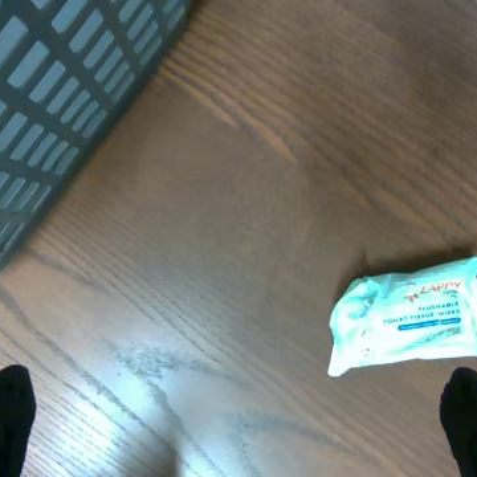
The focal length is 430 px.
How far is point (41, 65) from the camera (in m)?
0.222
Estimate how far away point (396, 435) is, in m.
0.355
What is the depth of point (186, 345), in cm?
36.9
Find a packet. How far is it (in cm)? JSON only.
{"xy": [407, 316], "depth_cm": 32.5}
